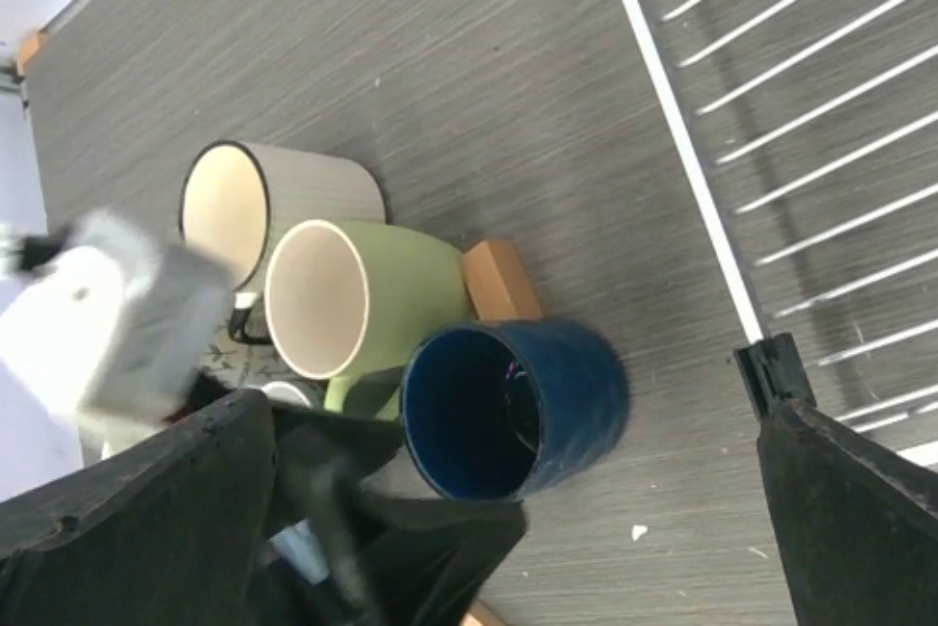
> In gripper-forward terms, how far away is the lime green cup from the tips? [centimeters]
17.4
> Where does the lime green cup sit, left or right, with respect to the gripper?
left
